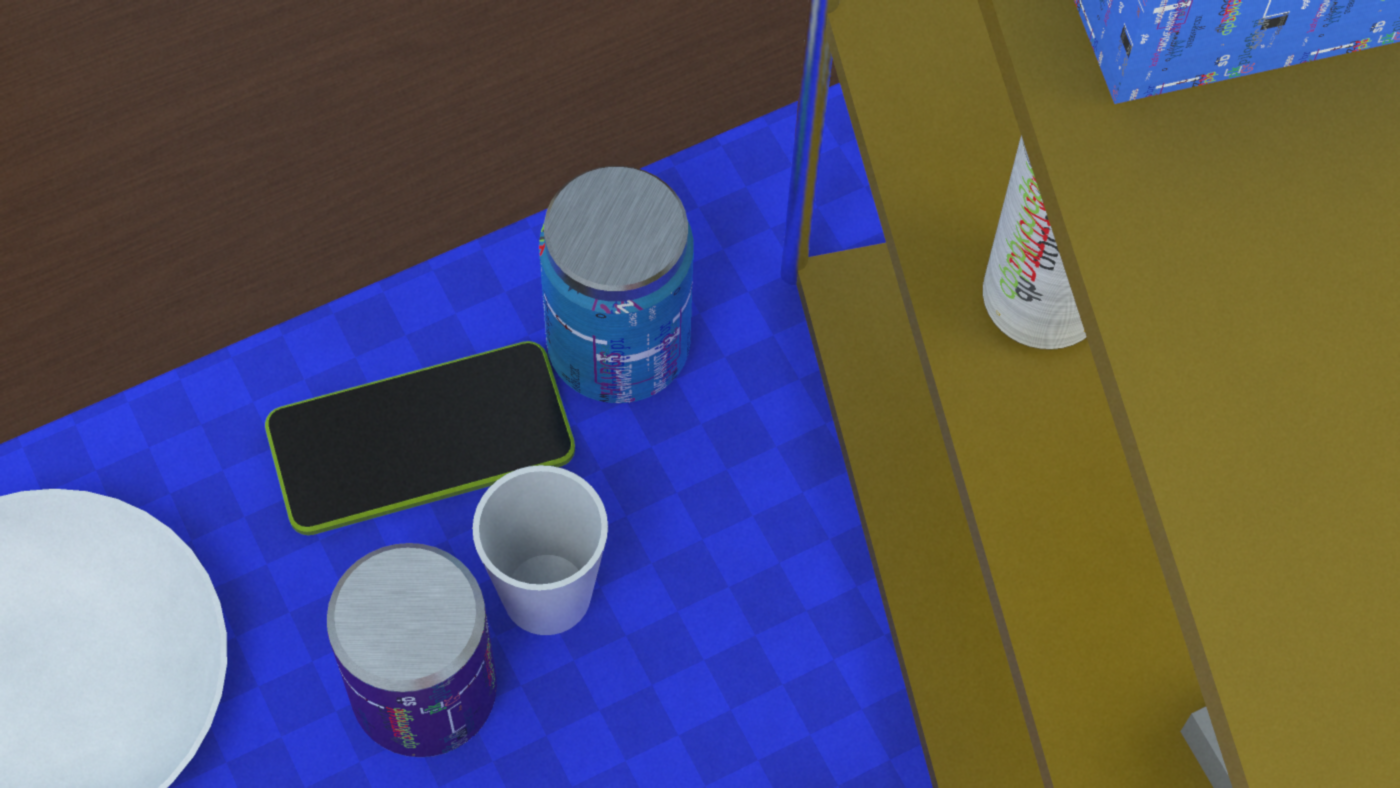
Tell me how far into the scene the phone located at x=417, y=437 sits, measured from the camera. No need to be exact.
~1.3 metres.

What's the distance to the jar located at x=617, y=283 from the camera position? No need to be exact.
~1.2 metres.

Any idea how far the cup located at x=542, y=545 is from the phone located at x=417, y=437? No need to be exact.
~0.1 metres.

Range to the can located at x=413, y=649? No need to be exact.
~1.2 metres.

